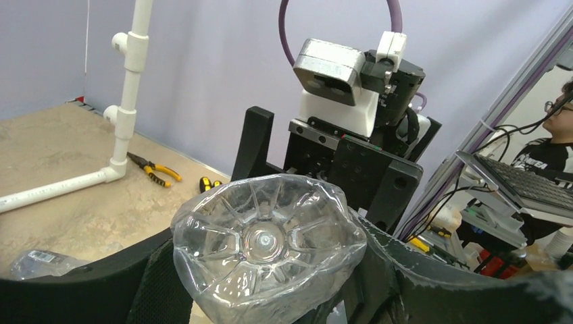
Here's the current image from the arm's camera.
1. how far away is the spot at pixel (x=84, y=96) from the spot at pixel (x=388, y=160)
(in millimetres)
1006 millimetres
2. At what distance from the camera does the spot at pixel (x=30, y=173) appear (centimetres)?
57.8 centimetres
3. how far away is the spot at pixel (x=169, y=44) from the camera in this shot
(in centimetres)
75.8 centimetres
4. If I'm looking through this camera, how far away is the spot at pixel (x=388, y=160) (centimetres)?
19.4 centimetres
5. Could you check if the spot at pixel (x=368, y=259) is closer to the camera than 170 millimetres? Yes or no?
Yes
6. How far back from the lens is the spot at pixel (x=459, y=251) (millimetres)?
982 millimetres
